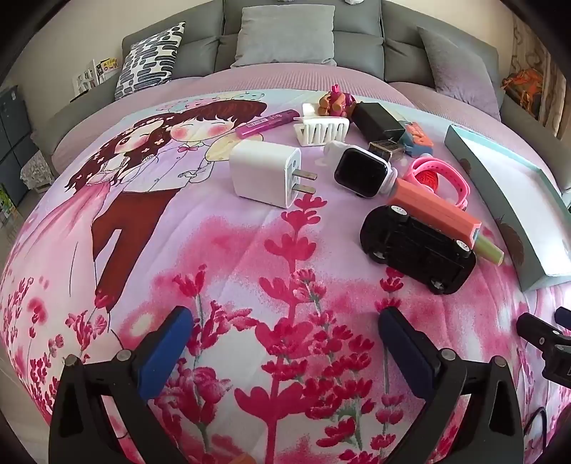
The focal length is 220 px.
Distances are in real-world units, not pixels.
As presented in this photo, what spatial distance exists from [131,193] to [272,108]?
22.0 centimetres

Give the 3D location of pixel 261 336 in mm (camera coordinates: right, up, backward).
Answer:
(-12, -44, -101)

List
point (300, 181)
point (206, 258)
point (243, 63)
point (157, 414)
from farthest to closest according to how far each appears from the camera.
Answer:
point (243, 63) → point (300, 181) → point (206, 258) → point (157, 414)

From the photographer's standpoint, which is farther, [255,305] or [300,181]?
[300,181]

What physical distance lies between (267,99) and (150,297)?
33.6 cm

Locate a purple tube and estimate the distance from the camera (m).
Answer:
(266,123), 0.226 m

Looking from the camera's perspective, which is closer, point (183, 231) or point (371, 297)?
point (371, 297)

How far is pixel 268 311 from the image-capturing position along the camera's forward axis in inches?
4.31

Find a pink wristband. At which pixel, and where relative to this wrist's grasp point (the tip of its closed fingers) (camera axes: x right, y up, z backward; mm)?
(433, 176), offset (133, 97, -26)

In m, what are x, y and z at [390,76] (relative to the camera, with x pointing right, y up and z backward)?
(0.480, 0.767, -0.687)

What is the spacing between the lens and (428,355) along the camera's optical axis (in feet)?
0.199

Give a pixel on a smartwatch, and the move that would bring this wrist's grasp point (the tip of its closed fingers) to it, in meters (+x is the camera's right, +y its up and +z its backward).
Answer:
[360, 170], offset (0.057, 0.091, -0.019)

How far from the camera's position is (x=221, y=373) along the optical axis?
0.291 ft

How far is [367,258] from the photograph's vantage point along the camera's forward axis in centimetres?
12.7

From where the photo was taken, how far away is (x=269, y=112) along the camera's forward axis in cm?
26.2

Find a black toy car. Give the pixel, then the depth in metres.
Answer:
[417,246], 0.107 metres

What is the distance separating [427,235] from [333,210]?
0.225 ft

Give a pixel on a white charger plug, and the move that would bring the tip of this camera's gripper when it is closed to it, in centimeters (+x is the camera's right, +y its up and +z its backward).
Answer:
(266, 173), offset (-1.1, 8.1, -0.4)

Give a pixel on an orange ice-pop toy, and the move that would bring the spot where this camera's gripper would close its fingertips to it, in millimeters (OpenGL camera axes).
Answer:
[439,210], offset (97, 57, 19)

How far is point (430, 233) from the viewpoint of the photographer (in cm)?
10.2

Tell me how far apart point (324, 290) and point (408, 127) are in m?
0.239

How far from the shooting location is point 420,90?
531 mm

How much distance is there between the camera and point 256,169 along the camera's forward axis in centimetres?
13.5
